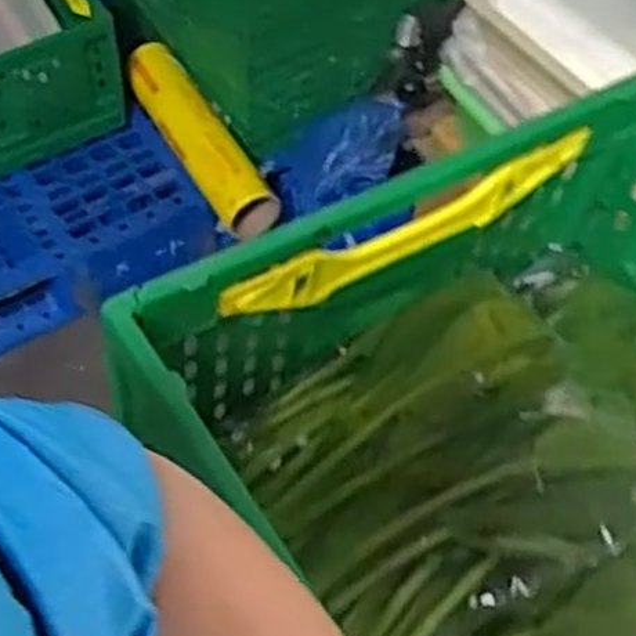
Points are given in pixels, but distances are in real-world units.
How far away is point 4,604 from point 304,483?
1.351 feet

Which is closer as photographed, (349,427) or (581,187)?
(349,427)

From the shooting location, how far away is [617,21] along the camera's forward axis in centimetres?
115.9

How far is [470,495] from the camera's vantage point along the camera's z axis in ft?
1.831

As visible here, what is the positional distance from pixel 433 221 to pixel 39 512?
1.416 ft

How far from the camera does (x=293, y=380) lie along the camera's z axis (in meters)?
0.675

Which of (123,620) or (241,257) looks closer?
(123,620)

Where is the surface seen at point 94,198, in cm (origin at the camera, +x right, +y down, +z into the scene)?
(-34.8, -18.5, 154.2)

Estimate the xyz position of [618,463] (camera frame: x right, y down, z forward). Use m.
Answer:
(0.164, 0.081, 0.559)

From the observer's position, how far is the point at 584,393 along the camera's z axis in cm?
60.0

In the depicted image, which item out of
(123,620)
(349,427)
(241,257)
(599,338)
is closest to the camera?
(123,620)

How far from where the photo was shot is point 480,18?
118.3 cm

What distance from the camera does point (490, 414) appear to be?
588 mm

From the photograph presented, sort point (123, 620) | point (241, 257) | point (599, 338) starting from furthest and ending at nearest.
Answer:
point (599, 338)
point (241, 257)
point (123, 620)

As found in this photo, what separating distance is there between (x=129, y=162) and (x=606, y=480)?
1177 mm

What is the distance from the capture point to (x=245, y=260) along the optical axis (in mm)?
532

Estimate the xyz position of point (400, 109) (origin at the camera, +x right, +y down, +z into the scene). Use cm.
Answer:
(11.1, -28.5, 140.3)

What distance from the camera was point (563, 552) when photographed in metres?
0.544

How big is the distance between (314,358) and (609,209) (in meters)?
0.246

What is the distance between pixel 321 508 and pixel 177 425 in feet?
0.503

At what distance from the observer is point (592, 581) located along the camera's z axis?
1.819 ft

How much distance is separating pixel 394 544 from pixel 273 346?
15.1 centimetres

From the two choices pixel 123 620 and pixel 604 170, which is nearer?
pixel 123 620
